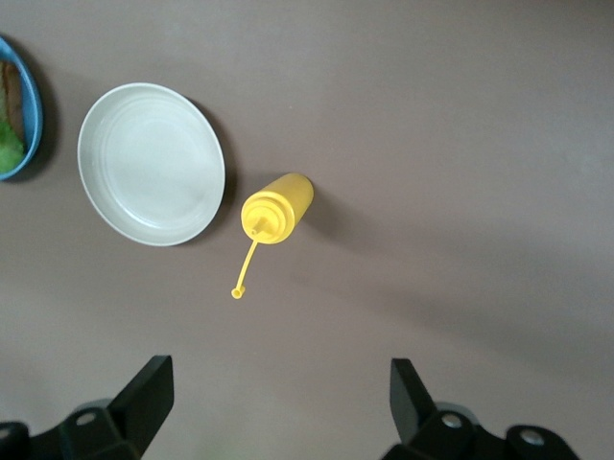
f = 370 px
The lateral correction needed for the yellow squeeze bottle is to the left.
To be level with the yellow squeeze bottle, the gripper must still advance 0.155 m.
